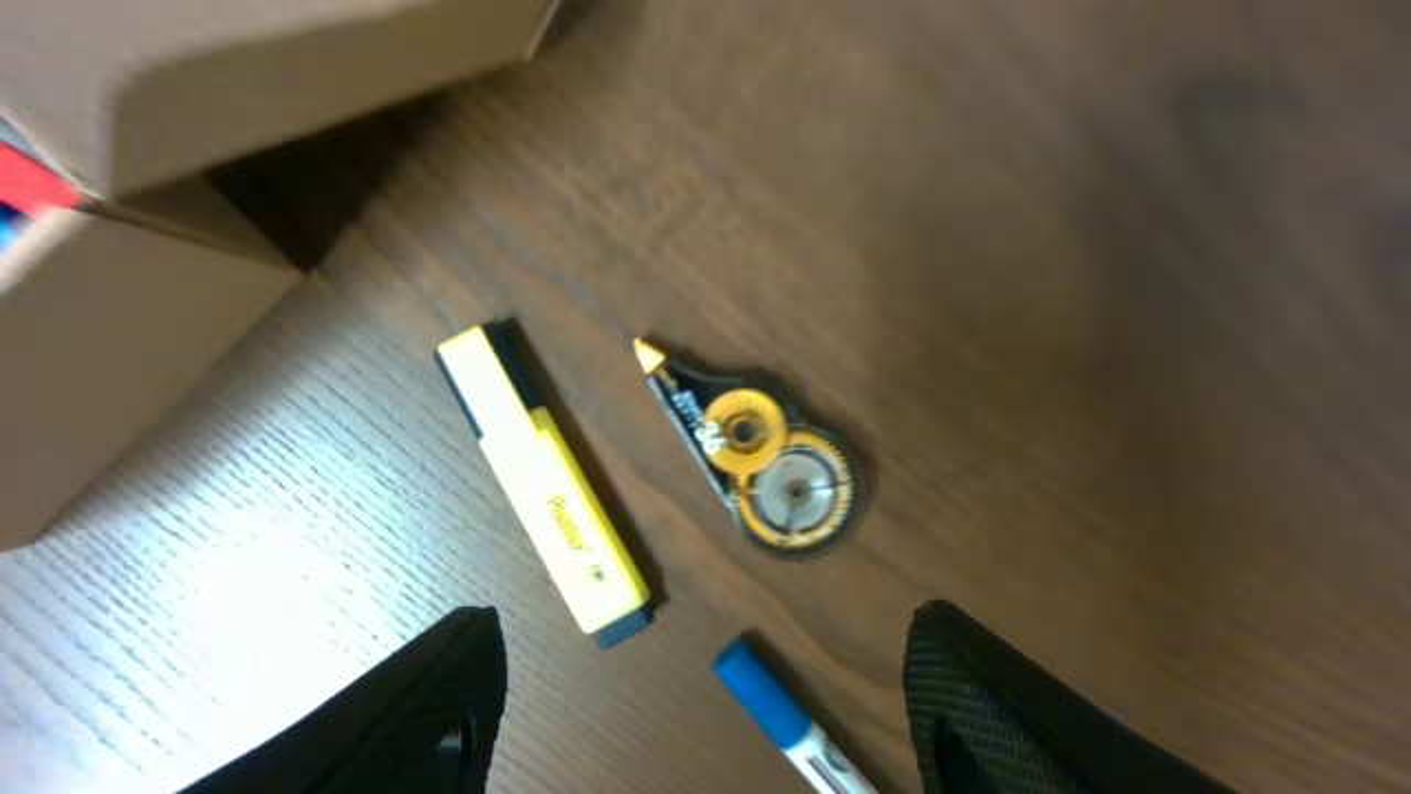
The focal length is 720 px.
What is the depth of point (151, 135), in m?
0.14
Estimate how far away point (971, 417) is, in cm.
26.1
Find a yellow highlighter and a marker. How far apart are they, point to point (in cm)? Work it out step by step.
Yellow highlighter: pixel (580, 550), depth ≈ 23.8 cm
Marker: pixel (796, 735), depth ≈ 24.5 cm
Gap in the image plane ≈ 9.8 cm
Depth gap = 24.5 − 23.8 = 0.7 cm
Straight-line distance = √(gap in the image plane² + depth gap²) = √(9.8² + 0.7²) = 9.8 cm
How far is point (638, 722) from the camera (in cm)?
25.6
